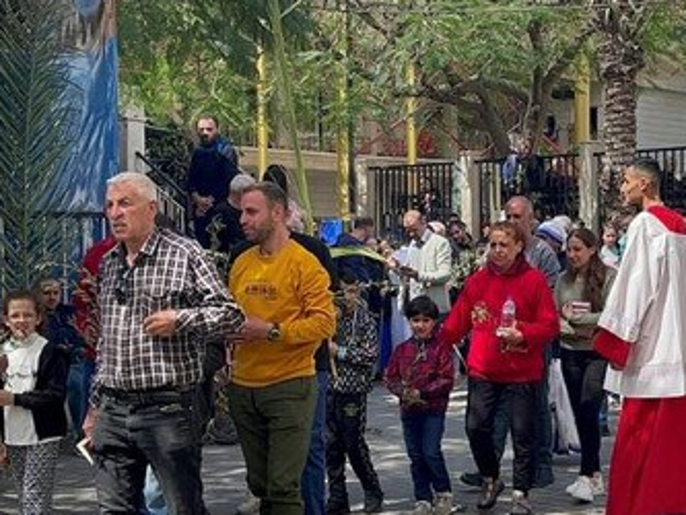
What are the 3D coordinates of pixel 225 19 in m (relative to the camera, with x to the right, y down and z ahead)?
(-0.83, -1.69, 10.32)

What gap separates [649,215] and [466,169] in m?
14.5

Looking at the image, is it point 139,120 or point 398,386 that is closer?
point 398,386

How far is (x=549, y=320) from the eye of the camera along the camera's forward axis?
850 cm

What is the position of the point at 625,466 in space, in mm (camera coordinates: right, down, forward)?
(1590, 1180, 8035)

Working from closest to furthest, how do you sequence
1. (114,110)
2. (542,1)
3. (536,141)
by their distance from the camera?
(114,110)
(542,1)
(536,141)

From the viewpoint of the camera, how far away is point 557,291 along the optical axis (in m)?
9.66

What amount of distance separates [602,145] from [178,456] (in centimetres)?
1618

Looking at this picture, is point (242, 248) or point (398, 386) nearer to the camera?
point (242, 248)

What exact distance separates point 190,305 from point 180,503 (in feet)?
2.65

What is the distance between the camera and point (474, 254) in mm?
13706

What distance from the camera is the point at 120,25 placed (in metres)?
13.1

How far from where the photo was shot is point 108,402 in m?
6.05

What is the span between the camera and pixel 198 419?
6.15 m

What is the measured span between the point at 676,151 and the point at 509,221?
39.6 feet

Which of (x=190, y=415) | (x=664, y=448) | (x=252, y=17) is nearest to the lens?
(x=190, y=415)

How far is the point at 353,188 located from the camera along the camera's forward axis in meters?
27.7

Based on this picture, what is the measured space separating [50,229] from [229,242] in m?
1.40

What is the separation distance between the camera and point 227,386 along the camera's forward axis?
683 cm

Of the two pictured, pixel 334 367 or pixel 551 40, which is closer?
pixel 334 367

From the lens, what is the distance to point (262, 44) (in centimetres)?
1048

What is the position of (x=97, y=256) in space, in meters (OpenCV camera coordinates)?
(-1.23, 0.00, 7.35)

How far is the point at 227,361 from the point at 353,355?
1.87m
